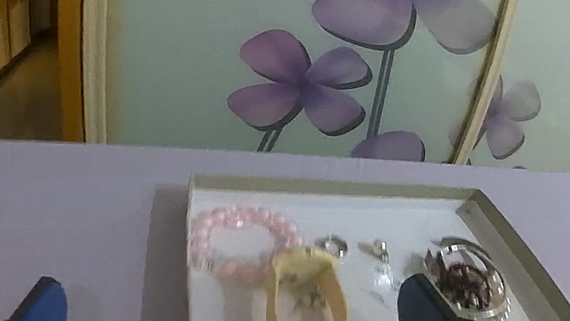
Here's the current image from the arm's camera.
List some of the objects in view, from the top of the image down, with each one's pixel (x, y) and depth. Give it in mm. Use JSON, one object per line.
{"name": "silver ring", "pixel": [334, 244], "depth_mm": 311}
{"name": "pink bead bracelet", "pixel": [201, 255], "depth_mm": 278}
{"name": "silver earring", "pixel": [383, 279], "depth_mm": 283}

